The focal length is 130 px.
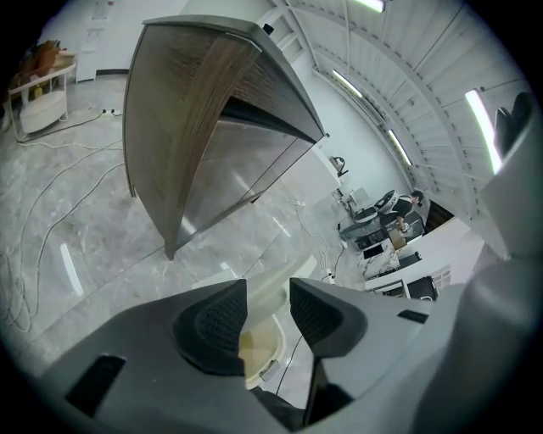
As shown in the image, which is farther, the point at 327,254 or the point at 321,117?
the point at 321,117

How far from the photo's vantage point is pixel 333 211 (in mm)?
2691

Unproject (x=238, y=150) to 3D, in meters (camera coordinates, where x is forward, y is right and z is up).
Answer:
(0.196, -0.047, 0.114)

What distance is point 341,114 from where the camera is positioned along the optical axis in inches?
131.90

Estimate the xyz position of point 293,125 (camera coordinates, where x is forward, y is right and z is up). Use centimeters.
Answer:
(24.9, 6.0, 21.1)

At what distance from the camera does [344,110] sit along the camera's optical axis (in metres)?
3.259

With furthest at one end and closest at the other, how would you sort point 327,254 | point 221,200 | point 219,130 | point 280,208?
point 327,254
point 280,208
point 221,200
point 219,130

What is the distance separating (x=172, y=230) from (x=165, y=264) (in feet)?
1.297

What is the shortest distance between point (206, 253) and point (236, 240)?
216mm

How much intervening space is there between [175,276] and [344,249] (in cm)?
244.1

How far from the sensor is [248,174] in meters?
0.348

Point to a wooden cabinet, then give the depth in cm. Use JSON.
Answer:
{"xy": [196, 128], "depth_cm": 10.6}

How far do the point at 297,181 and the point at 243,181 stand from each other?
1.384 m

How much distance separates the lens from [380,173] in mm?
3602

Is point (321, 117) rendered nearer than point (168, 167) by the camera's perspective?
No

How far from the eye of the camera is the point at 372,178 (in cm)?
380.7

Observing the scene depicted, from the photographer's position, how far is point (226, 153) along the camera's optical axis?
0.580 ft

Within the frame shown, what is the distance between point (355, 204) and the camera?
12.201 feet
